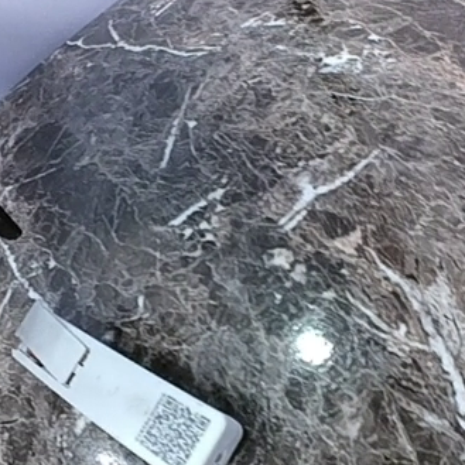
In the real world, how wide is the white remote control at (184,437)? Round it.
Maybe 3 cm.
